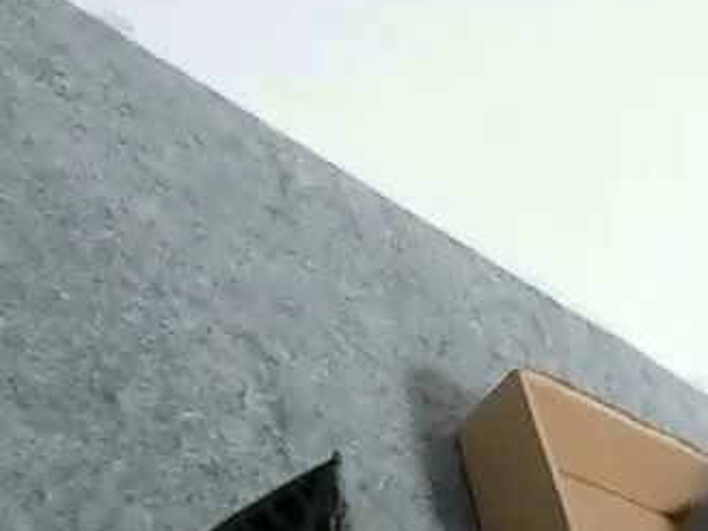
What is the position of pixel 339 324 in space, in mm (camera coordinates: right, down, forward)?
(-6, 24, 387)

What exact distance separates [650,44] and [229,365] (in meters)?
0.263

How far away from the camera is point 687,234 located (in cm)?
52.8

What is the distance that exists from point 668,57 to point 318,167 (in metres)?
0.173

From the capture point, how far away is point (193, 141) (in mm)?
413

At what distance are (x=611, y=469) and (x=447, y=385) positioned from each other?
82 millimetres

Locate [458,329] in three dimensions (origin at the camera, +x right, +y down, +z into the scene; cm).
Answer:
(4.9, 3.0, 45.0)

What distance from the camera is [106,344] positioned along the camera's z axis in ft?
0.967

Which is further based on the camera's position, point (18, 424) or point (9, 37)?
point (9, 37)

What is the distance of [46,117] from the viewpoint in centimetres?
35.9

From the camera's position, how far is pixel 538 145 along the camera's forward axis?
0.488 metres

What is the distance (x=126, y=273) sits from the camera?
325 millimetres

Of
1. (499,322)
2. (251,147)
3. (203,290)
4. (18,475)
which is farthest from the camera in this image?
(499,322)

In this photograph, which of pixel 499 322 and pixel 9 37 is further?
pixel 499 322

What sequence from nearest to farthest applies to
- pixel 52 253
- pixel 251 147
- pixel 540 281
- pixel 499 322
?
pixel 52 253 < pixel 251 147 < pixel 499 322 < pixel 540 281

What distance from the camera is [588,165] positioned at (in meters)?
0.497

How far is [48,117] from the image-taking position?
36.0 cm

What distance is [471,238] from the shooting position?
1.704 ft

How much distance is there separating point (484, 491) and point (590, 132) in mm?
211

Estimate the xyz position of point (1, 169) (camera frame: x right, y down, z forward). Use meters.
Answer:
(-0.114, -0.031, 0.322)

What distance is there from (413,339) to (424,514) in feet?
0.327

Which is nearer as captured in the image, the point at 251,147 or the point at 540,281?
the point at 251,147

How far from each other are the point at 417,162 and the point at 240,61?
10.0 centimetres
